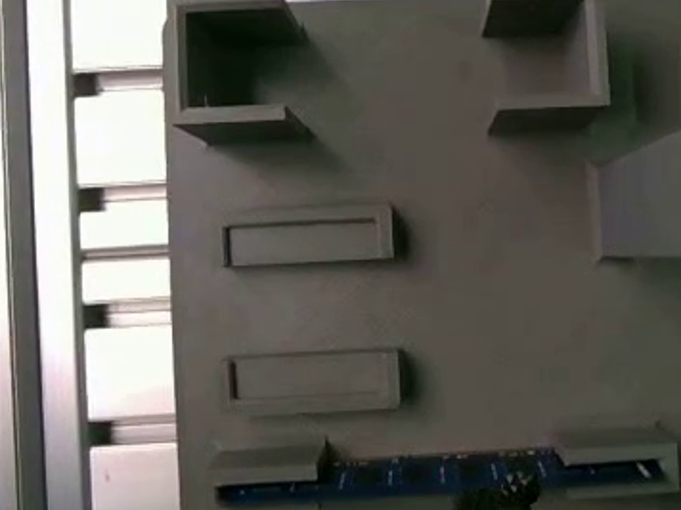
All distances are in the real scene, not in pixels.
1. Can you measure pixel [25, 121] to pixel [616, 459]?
22.5 cm.
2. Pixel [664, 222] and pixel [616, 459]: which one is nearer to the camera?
Pixel [664, 222].
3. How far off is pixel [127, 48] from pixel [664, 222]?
19.0 cm.
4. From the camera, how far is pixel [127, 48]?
26.8 cm.
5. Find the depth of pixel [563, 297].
24.6 cm.
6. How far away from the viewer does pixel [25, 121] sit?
27.4 cm.
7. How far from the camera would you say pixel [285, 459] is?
23.9 cm.
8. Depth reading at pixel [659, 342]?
24.4 cm.
